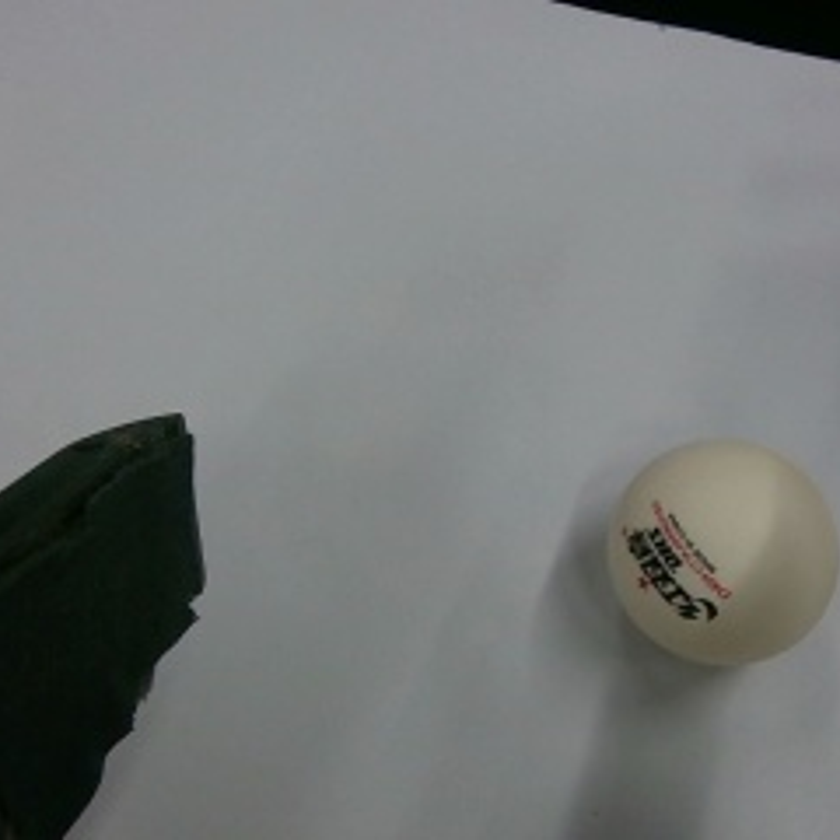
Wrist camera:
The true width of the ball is 38 mm.
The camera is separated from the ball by 117 mm.
